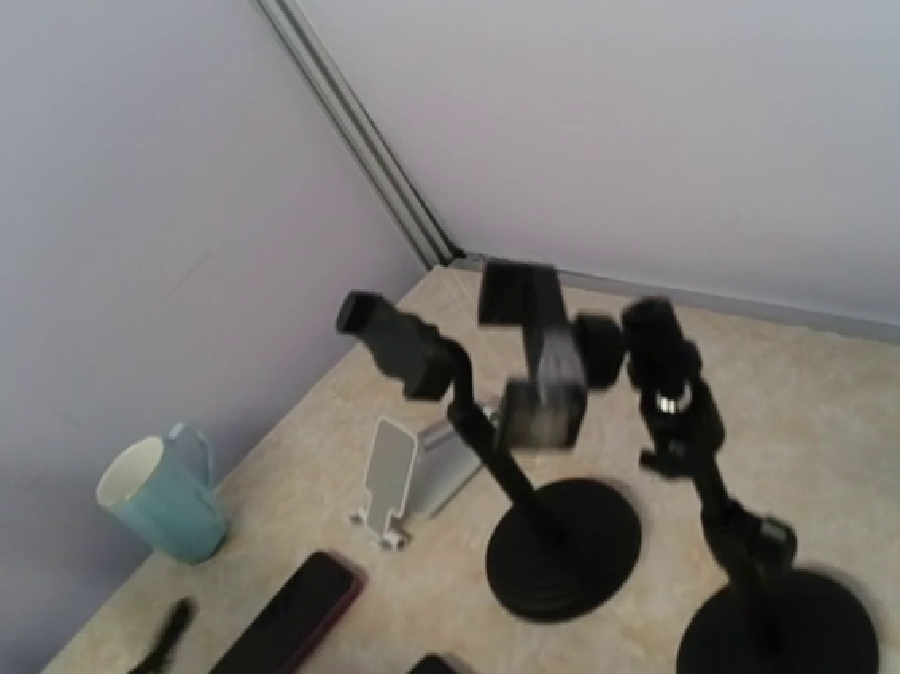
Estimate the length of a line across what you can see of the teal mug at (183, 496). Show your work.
Actual size ~ 12.4 cm
Edges: (126, 449), (226, 531)
Size in the image = sqrt((226 - 126)**2 + (531 - 449)**2) = 129 px
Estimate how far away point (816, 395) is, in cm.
55.1
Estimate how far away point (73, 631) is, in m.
0.797
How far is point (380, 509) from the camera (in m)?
0.646
